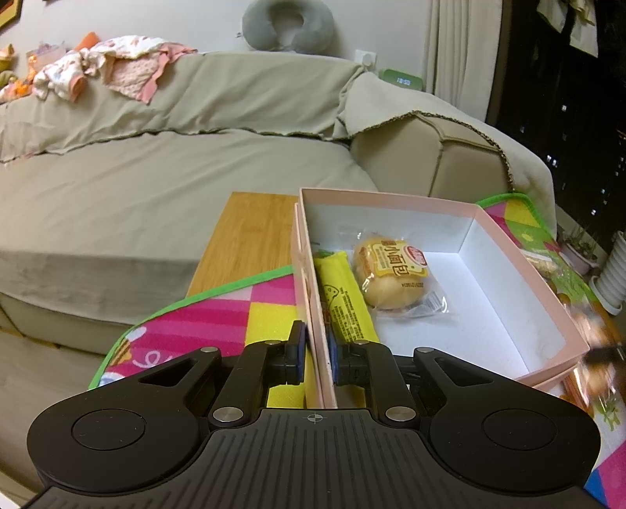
Measured in 3D, the distance from the spot at pixel [135, 318] to the spot at pixel [116, 161] is 41 cm.
Looking through the camera, the spot at pixel [135, 318] is about 47 cm away.
The nearer to the camera, of the spot at pixel [464, 177] and the spot at pixel [415, 335], is the spot at pixel [415, 335].
The Euclidean distance from the spot at pixel [267, 129] to the spot at pixel [357, 304] measures 80 cm.
The spot at pixel [267, 129] has a depth from the camera of 84 cm.
